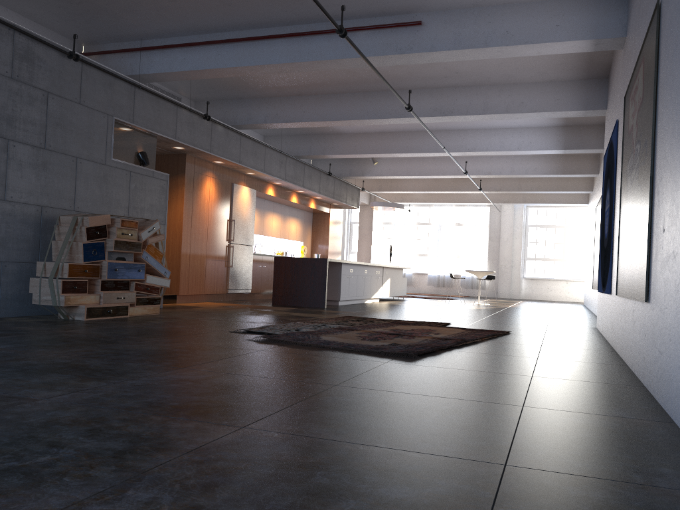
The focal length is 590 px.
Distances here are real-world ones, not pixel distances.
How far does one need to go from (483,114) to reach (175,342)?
6.80 metres

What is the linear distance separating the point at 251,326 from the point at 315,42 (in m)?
3.80

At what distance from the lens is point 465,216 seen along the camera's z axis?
79.9 feet

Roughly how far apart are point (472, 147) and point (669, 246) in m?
9.81

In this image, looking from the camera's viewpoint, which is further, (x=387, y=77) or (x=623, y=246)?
(x=387, y=77)

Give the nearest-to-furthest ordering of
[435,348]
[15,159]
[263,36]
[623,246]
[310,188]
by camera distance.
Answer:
[435,348]
[623,246]
[15,159]
[263,36]
[310,188]

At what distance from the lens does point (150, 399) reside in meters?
2.97

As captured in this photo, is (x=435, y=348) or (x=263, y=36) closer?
(x=435, y=348)

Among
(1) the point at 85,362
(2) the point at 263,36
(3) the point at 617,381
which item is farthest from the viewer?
(2) the point at 263,36

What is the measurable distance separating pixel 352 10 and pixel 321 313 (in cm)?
477

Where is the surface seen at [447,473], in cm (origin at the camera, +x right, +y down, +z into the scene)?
(29, 72, 205)

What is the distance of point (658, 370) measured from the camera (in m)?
3.56

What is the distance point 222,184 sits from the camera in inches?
465

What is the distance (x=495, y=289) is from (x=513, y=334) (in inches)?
650

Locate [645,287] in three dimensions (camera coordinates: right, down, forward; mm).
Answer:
(1947, 134, 4077)

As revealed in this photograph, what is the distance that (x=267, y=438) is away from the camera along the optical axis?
2.38 metres

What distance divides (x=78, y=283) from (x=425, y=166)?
35.9ft

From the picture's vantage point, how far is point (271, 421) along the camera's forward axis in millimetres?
2652

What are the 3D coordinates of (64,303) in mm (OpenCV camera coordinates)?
(-3387, 405, 6618)

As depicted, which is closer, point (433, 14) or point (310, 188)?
point (433, 14)

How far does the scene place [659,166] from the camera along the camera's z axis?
385 cm

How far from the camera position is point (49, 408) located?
2.70 meters

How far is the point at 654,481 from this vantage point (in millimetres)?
2069
